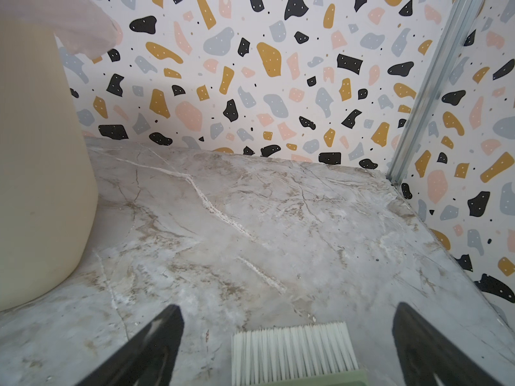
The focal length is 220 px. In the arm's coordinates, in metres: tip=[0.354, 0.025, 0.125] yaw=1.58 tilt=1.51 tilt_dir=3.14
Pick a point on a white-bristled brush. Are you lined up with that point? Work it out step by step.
White-bristled brush: at (293, 351)
Spot straight below the gripper: below the image
Error right in the image ≈ 0.022 m
Error up in the image ≈ 0.041 m
Image right, in the arm's axes = (cos(yaw), sin(yaw)) = (cos(1.58), sin(1.58)) = (-0.009, 1.000)
Image up, in the arm's axes = (-sin(yaw), cos(yaw)) = (-1.000, -0.009)
Move = error right × image right + error up × image up = 0.022 × (-0.009, 1.000) + 0.041 × (-1.000, -0.009) = (-0.041, 0.022) m
New position = tip + move = (0.354, 0.025) + (-0.041, 0.022) = (0.313, 0.047) m
Distance to move = √((-0.041)² + 0.022²) = 0.047 m
Lined up (within 0.02 m)? 0.047 ≥ 0.02, so no
